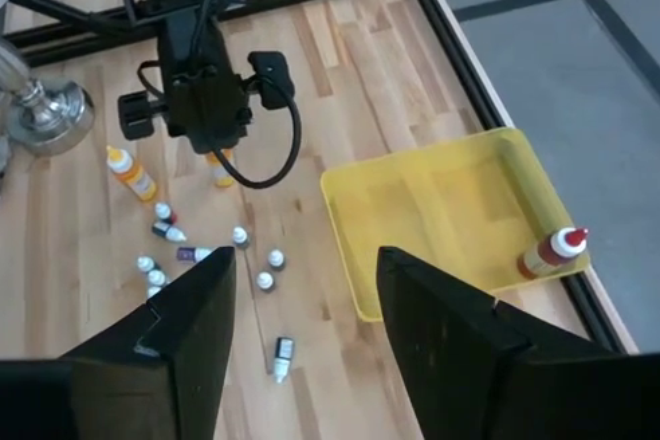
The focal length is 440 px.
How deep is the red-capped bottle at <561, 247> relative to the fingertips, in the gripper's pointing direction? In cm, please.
29.4 cm
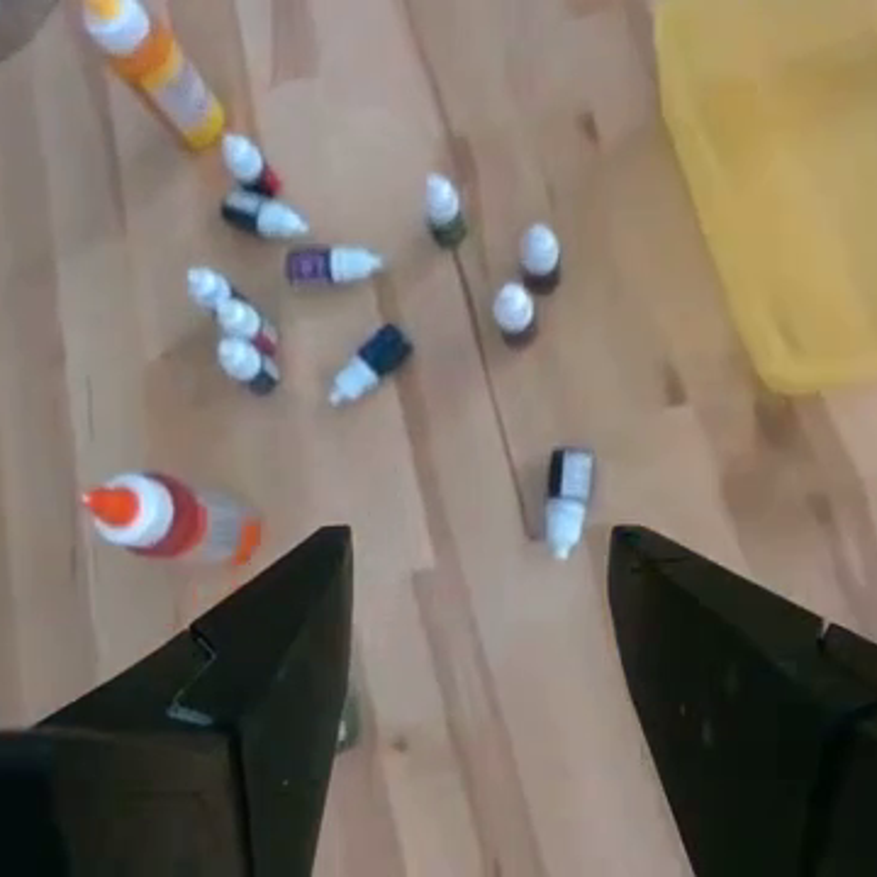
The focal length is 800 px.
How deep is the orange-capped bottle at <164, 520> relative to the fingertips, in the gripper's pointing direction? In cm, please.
18.3 cm
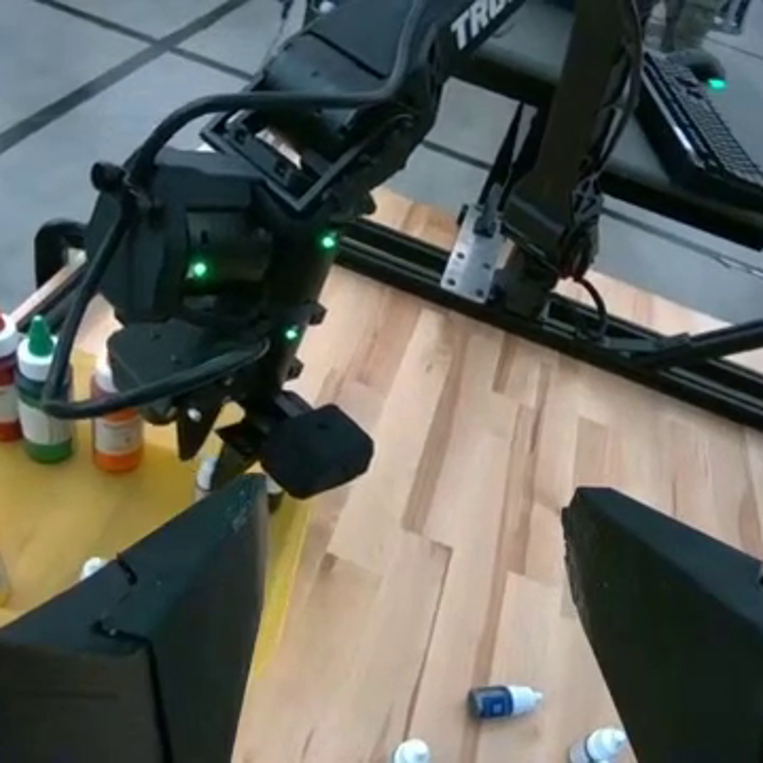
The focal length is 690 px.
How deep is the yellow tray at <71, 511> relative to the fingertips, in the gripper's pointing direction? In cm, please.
30.6 cm
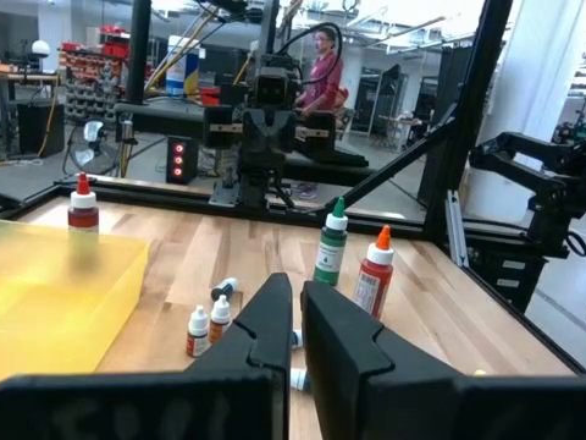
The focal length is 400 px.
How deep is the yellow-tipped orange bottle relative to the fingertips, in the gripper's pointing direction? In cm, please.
23.1 cm
